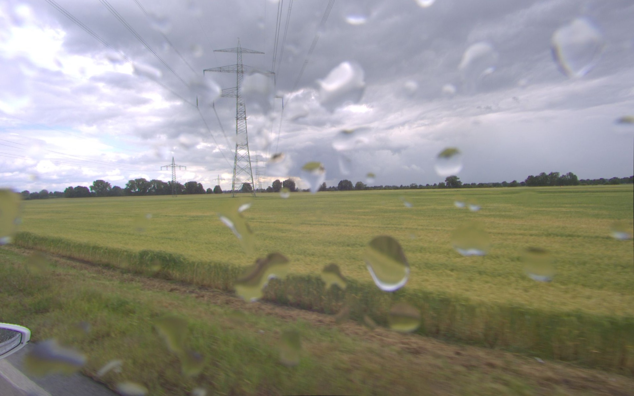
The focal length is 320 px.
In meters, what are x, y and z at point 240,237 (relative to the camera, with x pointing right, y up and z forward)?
(-3.48, -1.47, 14.69)

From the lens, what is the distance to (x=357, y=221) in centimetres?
2318

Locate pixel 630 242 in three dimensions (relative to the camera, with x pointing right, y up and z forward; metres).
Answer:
(12.03, -1.43, 12.47)

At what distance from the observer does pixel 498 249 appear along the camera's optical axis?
36.4 feet

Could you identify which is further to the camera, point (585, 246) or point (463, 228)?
point (463, 228)

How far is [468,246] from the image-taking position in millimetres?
11907

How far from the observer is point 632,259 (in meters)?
9.08

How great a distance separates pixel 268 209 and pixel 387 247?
105ft

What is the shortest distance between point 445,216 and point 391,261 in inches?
781

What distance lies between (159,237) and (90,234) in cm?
353

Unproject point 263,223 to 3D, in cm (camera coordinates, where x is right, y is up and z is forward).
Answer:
(-382, -131, 2268)

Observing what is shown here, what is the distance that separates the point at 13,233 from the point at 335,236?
17.1 m

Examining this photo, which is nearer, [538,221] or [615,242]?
[615,242]

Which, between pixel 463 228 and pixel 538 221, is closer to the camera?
pixel 463 228

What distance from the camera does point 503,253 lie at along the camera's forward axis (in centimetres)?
1034

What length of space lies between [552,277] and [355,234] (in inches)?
364

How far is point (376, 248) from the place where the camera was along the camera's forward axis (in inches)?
451

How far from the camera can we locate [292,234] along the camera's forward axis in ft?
52.9

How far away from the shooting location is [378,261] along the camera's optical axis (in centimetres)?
902

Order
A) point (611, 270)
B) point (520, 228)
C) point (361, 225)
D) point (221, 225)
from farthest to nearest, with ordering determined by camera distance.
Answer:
point (221, 225)
point (361, 225)
point (520, 228)
point (611, 270)

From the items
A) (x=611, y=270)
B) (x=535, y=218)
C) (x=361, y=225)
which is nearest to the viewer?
(x=611, y=270)

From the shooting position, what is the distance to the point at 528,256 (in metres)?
9.60

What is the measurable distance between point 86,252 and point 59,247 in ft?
8.72
